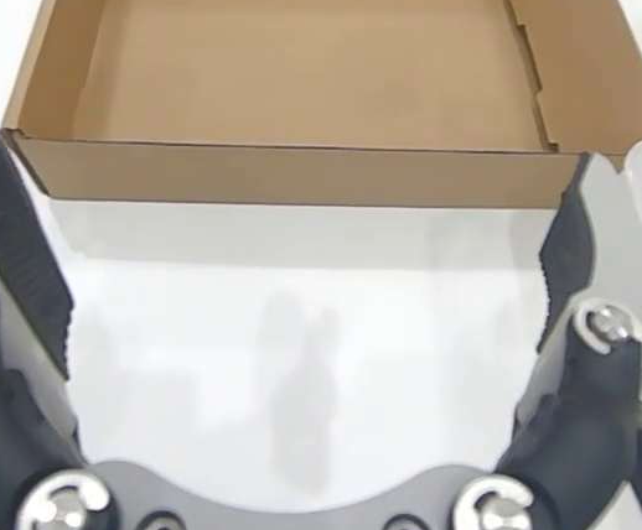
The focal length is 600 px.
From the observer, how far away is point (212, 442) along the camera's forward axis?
11.27 inches

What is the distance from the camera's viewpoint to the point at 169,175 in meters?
0.29

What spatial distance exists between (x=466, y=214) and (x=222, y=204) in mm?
135

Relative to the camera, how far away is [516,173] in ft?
1.00

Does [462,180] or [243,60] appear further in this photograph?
[243,60]

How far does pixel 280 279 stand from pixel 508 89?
0.20m

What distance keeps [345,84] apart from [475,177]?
11.0 cm

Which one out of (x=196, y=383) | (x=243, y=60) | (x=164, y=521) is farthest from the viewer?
(x=243, y=60)

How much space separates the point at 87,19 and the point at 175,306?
7.56 inches

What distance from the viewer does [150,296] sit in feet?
1.00

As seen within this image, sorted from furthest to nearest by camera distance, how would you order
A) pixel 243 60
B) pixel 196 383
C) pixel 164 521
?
pixel 243 60 > pixel 196 383 > pixel 164 521

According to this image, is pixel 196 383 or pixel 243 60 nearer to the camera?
pixel 196 383

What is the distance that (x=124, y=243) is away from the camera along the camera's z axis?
0.31 metres

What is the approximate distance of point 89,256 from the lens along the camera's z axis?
309mm

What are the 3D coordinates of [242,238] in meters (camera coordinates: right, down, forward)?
(-0.042, -0.014, 0.322)

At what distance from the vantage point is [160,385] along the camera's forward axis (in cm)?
29.1

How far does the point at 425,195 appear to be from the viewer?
325 millimetres

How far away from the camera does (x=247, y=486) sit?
28.2cm

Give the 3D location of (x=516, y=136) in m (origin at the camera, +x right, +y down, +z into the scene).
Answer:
(0.119, -0.078, 0.367)

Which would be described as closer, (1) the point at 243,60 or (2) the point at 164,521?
(2) the point at 164,521

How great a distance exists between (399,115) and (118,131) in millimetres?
172

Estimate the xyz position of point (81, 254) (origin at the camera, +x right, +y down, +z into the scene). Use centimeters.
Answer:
(-12.6, -0.4, 30.9)

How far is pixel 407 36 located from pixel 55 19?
0.748ft
